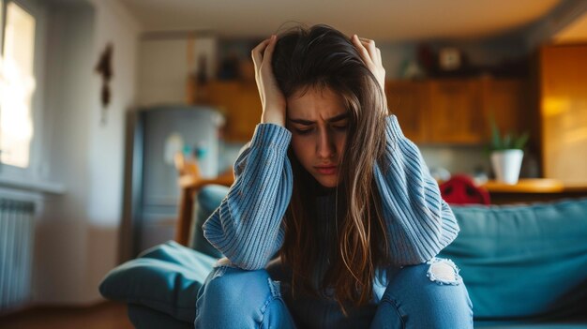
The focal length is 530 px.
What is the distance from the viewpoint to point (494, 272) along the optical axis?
1.45 meters

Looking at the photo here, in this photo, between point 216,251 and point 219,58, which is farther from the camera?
point 219,58

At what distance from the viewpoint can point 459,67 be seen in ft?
17.0

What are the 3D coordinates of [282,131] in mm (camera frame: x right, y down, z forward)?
(-22, -68, 1114)

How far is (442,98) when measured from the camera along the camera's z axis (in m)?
5.09

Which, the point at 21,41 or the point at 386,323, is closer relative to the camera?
the point at 386,323

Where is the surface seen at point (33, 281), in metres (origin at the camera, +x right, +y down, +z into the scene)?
(-1.78, 0.80, 3.66)

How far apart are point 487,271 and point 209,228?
0.80 metres

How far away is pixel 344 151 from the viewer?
1.09 m

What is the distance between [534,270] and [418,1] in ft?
11.1

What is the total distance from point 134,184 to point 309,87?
149 inches

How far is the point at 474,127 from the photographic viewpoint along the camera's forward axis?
200 inches

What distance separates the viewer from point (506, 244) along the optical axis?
1.48 meters

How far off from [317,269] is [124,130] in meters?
3.86

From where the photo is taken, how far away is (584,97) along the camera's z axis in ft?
15.3

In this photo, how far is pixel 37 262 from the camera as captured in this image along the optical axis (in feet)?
12.2

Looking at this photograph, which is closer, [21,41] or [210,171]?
[21,41]

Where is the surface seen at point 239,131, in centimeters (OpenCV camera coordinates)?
(-52, -32, 518)

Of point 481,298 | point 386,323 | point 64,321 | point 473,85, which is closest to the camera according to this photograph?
point 386,323

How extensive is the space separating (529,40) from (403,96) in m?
1.34

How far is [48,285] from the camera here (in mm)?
3754

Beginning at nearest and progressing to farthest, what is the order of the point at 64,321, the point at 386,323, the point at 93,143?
the point at 386,323, the point at 64,321, the point at 93,143

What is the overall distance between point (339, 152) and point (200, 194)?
2.19 ft
